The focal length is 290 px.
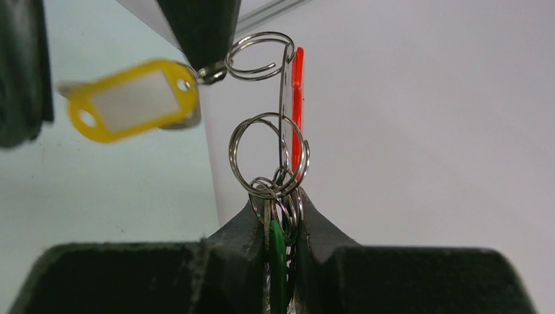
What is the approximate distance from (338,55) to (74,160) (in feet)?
1.891

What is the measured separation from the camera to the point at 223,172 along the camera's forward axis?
2.434ft

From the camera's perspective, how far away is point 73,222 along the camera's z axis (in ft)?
1.301

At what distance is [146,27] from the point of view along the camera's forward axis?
68.5 cm

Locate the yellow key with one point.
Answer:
(132, 99)

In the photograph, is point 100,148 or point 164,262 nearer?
point 164,262

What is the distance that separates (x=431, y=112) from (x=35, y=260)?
0.688 meters

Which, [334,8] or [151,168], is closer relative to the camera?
[151,168]

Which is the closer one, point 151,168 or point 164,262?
point 164,262

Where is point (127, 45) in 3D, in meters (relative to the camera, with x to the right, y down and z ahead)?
(-0.312, -0.232, 0.607)

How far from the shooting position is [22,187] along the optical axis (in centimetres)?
35.5

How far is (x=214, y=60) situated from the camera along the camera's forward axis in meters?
0.131

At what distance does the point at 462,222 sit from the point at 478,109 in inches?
8.95

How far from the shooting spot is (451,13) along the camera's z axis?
626 mm

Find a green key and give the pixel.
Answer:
[277, 258]

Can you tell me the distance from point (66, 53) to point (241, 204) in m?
0.445

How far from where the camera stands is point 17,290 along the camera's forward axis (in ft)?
1.051

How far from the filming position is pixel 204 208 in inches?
26.59

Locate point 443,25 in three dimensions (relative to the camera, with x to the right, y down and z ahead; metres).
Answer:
(0.363, -0.288, 0.626)
